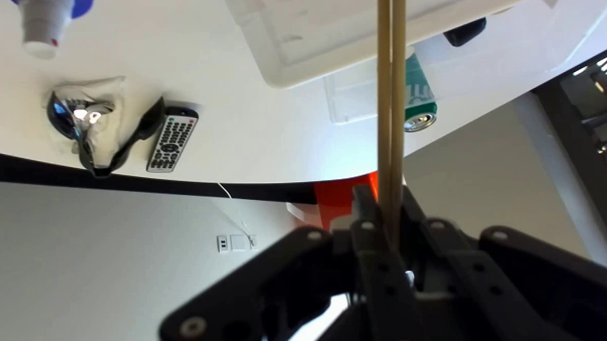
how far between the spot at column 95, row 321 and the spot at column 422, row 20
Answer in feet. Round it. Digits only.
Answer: 7
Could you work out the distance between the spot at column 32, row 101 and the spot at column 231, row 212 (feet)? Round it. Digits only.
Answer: 8
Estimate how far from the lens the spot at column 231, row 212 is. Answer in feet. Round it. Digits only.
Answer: 9
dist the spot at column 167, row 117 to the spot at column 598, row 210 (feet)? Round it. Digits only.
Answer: 10
